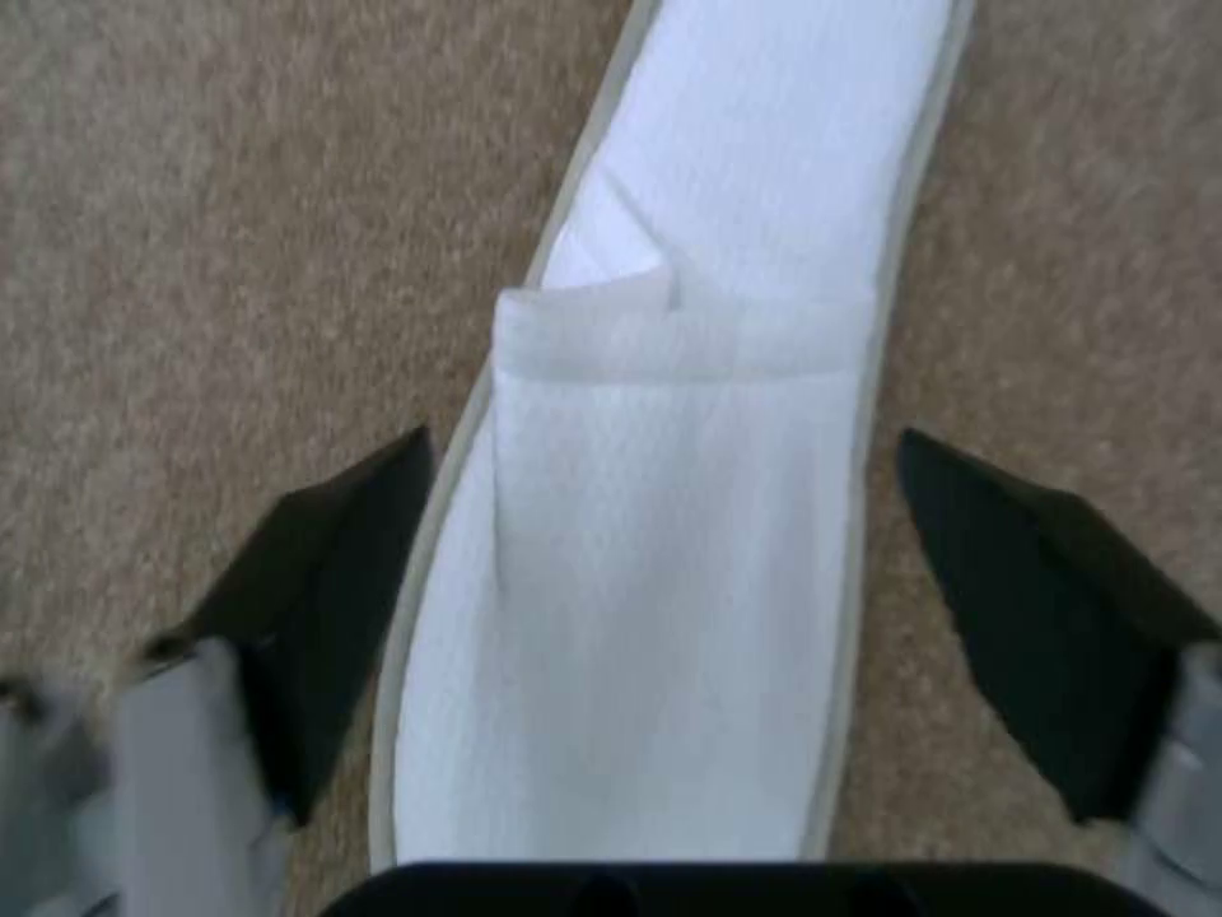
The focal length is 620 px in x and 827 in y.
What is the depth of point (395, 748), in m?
0.150
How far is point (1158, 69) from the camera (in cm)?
18.1
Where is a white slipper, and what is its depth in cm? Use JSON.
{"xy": [618, 679], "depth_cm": 14.1}
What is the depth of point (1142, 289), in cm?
17.3
